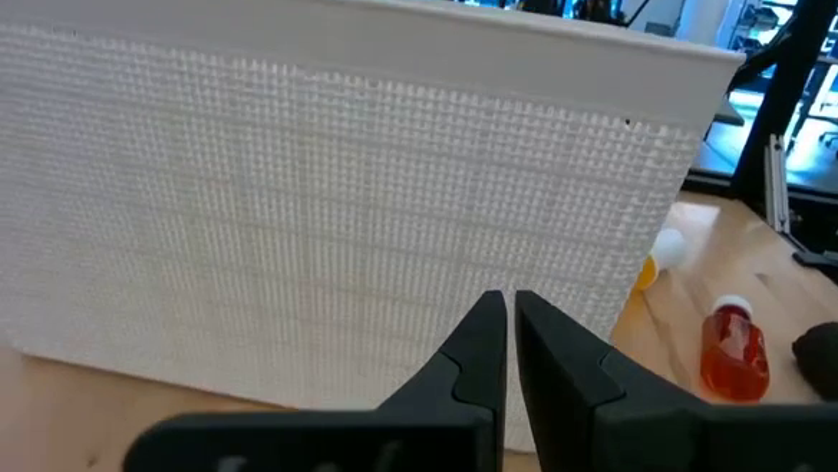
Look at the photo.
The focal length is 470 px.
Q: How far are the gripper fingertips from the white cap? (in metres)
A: approx. 0.353 metres
